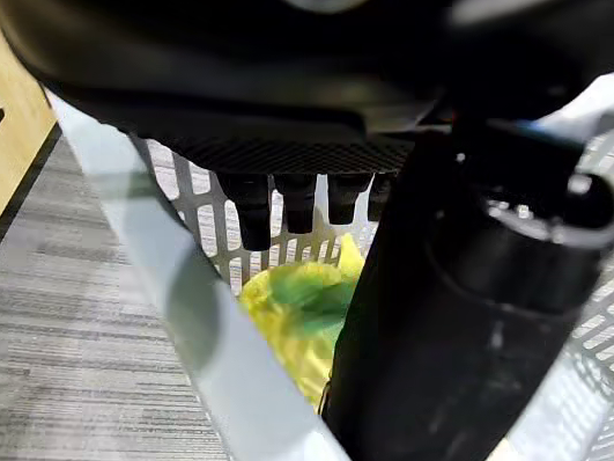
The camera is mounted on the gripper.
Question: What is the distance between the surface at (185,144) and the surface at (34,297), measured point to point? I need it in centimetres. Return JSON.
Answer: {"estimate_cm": 78.0}

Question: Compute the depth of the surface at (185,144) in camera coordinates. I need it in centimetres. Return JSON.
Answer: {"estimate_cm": 7.1}

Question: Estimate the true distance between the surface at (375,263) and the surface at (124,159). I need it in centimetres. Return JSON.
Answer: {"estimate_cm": 8.6}

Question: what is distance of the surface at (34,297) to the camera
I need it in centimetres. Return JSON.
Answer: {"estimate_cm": 66.8}

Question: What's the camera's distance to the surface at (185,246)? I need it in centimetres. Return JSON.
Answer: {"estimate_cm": 9.0}

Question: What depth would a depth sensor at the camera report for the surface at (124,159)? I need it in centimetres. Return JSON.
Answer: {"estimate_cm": 10.9}

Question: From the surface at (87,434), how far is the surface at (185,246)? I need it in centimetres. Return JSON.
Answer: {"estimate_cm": 64.5}

